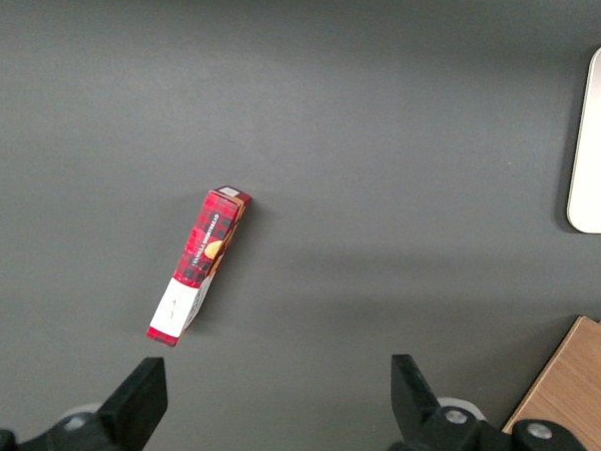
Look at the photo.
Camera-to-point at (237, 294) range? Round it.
58 cm
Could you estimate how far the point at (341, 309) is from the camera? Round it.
58 cm
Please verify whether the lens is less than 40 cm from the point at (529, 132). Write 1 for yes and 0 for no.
0
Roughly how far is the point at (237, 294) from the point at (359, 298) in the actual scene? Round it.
18 cm
